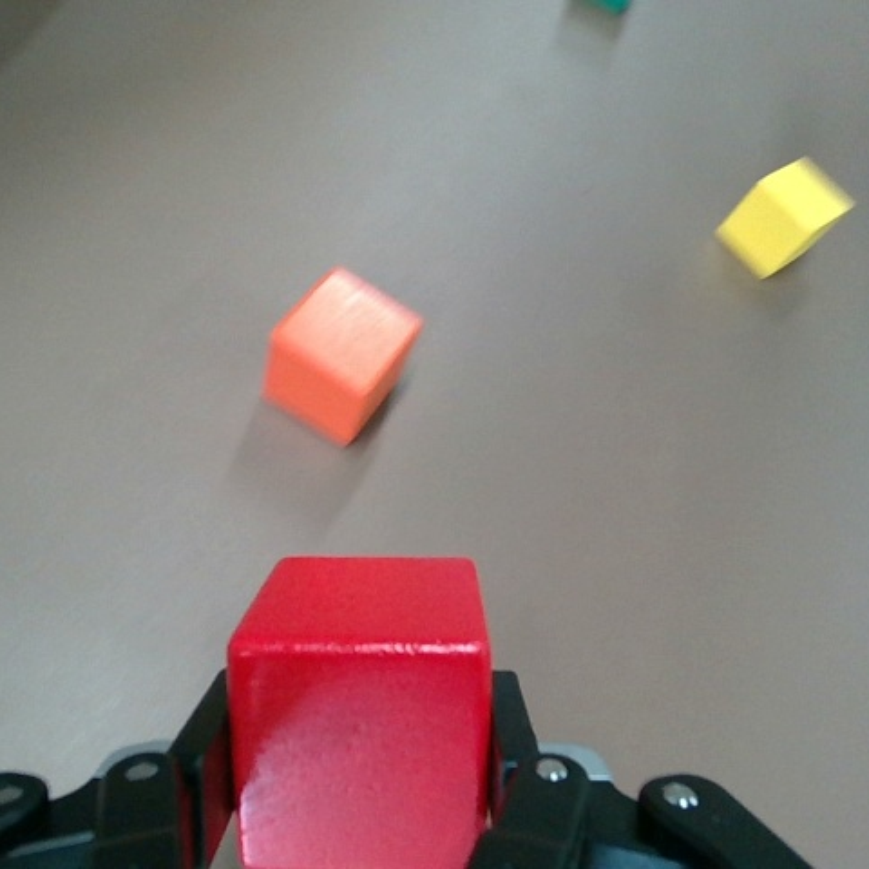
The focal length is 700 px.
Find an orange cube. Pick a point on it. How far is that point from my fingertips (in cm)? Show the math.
Where the fingertips would meet: at (365, 707), depth ≈ 16.4 cm
Orange cube: at (341, 353), depth ≈ 30.3 cm
Ahead = object depth - fingertip depth = 30.3 - 16.4 = 13.9 cm
Right of the fingertips ≈ -1.9 cm
Down from the fingertips ≈ -10.0 cm
Total distance = sqrt(ahead^2 + right^2 + down^2) = sqrt(13.9^2 + (-1.9)^2 + (-10.0)^2) = 17.2 cm
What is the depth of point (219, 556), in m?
0.294
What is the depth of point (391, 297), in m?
0.383
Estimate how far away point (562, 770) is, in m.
0.114
